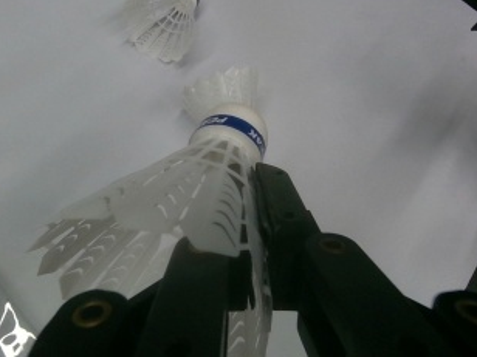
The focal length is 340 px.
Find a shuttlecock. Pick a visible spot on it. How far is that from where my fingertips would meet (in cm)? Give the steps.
Where the fingertips would meet: at (244, 193), depth: about 11.4 cm
Shuttlecock: at (161, 5), depth: about 30.1 cm
Ahead = object depth - fingertip depth = 30.1 - 11.4 = 18.7 cm
Right of the fingertips: about -5.8 cm
Down from the fingertips: about -15.7 cm
Distance = sqrt(ahead^2 + right^2 + down^2) = sqrt(18.7^2 + (-5.8)^2 + (-15.7)^2) = 25.1 cm
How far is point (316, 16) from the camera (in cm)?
34.4
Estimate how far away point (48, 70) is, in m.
0.269
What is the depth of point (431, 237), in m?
0.277
